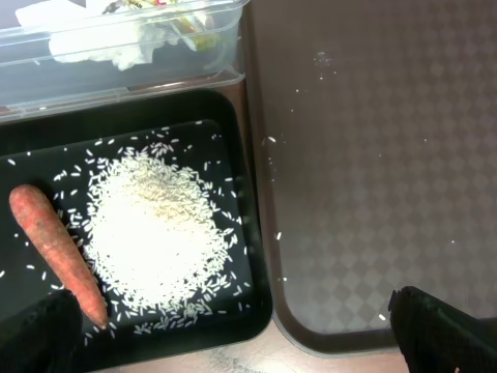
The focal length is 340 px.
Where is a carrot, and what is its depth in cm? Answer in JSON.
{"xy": [38, 221], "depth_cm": 25.2}
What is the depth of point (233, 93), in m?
0.30
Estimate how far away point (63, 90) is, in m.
0.28
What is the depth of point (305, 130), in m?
0.29
